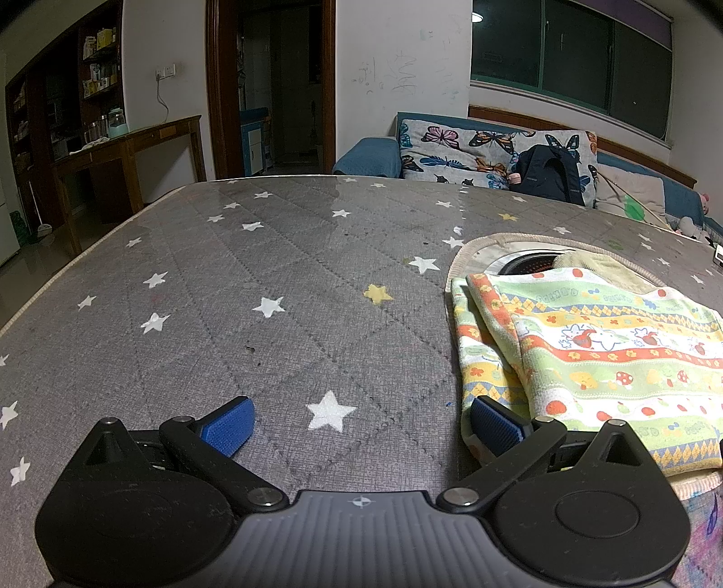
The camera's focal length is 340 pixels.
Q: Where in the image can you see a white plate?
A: not found
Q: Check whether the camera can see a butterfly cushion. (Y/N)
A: Y
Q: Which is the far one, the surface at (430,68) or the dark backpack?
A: the surface at (430,68)
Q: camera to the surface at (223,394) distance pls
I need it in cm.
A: 16 cm
